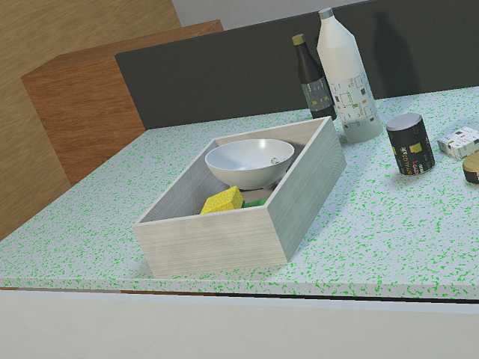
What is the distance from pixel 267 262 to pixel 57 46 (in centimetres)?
322.5

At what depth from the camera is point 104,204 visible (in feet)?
7.280

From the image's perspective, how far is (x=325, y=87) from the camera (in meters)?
2.160

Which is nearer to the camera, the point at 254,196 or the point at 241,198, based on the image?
the point at 241,198

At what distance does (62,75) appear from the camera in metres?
3.117

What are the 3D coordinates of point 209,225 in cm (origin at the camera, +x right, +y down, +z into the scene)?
(-5.5, 8.6, 160.4)

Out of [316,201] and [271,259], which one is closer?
[271,259]

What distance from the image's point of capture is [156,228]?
65.26 inches

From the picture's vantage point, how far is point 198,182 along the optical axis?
74.76 inches

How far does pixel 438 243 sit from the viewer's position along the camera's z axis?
1.455m

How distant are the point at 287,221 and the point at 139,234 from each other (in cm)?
29.7

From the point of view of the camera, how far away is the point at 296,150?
1.918 m

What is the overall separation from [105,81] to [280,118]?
901mm

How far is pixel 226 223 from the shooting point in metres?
1.586

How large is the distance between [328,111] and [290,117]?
0.174 m

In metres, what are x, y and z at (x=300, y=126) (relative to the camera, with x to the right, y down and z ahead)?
(0.134, -0.116, 1.884)

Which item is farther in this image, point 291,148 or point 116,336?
point 291,148
